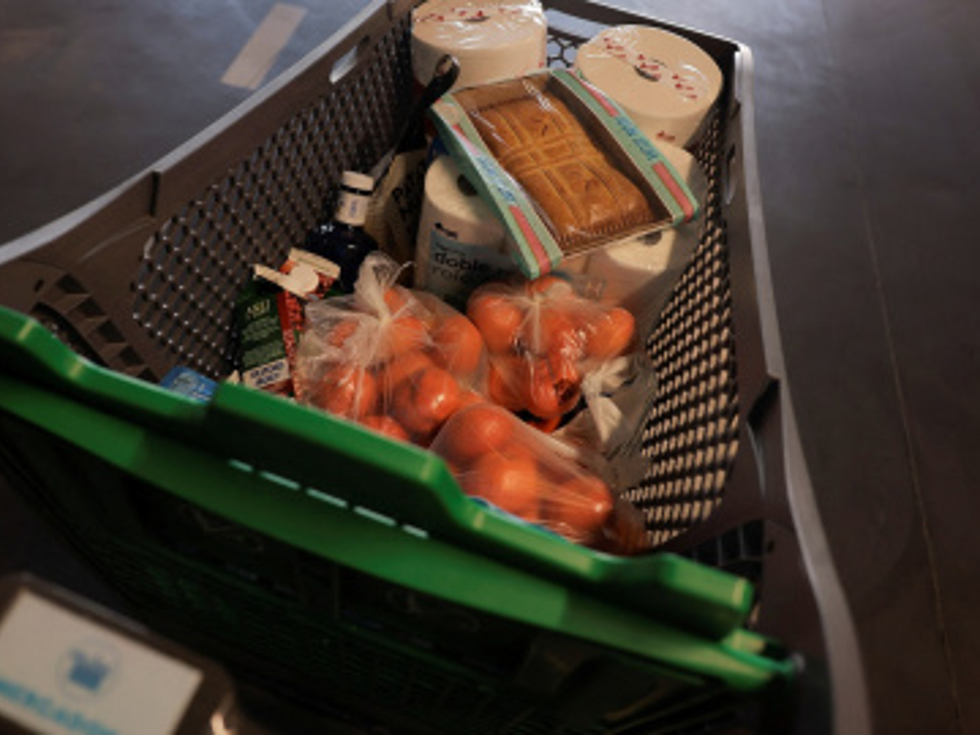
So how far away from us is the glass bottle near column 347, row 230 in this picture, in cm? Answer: 119.1 cm
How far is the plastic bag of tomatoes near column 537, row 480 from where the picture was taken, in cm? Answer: 94.3 cm
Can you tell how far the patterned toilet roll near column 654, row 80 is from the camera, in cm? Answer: 113.3 cm
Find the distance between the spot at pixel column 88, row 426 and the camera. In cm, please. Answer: 65.9 cm
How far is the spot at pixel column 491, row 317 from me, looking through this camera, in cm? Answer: 106.9 cm
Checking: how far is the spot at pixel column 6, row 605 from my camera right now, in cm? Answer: 50.3 cm
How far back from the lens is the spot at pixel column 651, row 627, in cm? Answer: 62.5 cm
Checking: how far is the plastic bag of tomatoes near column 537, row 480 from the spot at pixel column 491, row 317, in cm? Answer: 20.9 cm
